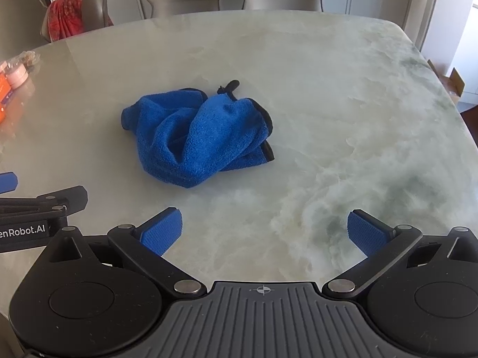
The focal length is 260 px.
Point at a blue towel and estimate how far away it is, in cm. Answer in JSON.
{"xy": [191, 137], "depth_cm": 30.5}
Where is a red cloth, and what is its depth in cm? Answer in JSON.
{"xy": [64, 11], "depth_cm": 90.2}
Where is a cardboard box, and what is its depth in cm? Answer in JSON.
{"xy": [454, 84], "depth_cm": 121.6}
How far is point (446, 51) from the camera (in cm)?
117.4
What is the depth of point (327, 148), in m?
0.367
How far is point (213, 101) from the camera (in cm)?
38.9
